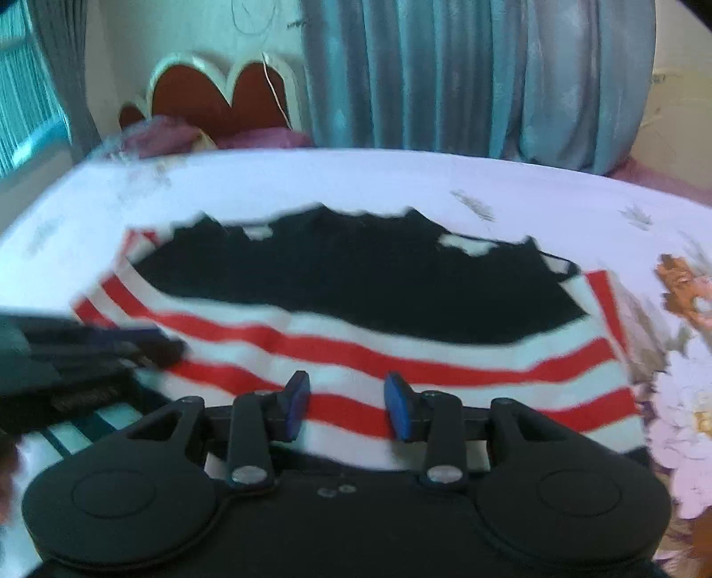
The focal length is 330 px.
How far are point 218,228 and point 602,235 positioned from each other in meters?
0.392

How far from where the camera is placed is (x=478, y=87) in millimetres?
1060

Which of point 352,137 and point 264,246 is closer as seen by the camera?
point 264,246

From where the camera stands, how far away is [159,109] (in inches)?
59.31

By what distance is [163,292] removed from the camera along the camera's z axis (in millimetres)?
247

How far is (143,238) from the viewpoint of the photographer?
29.3cm

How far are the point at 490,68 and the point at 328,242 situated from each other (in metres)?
1.278

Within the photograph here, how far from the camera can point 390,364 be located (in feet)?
0.579

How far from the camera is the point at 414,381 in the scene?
6.64 inches

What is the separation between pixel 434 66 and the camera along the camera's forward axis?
1047 millimetres

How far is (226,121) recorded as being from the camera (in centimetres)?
149.6

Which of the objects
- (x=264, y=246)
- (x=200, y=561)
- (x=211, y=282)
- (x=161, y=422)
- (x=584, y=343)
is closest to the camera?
(x=200, y=561)

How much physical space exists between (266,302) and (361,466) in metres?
0.124

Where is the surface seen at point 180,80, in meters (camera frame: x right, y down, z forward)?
(-0.959, -1.261, 1.364)

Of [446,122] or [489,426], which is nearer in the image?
[489,426]

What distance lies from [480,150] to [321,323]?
1.364 metres

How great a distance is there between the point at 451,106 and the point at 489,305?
1.274m

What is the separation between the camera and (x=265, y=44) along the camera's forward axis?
118.7cm

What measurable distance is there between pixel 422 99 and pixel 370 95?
0.224m

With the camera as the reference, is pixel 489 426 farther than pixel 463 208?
No

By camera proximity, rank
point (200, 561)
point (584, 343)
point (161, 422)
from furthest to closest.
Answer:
point (584, 343) → point (161, 422) → point (200, 561)

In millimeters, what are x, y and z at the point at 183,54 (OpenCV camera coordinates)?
(-926, -1386, 1264)

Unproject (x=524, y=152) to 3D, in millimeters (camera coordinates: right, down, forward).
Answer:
(697, -611, 1103)
